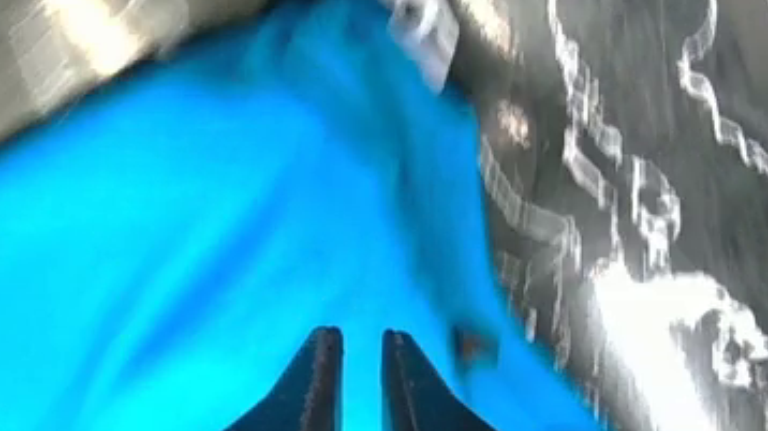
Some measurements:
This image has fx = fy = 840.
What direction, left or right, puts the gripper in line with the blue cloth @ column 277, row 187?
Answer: From what I can see, left.
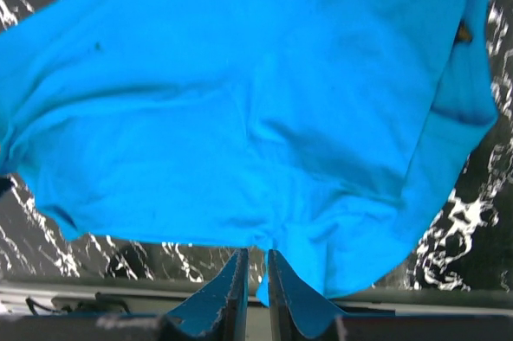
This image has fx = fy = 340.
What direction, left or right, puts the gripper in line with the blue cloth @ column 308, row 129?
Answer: From what I can see, right.
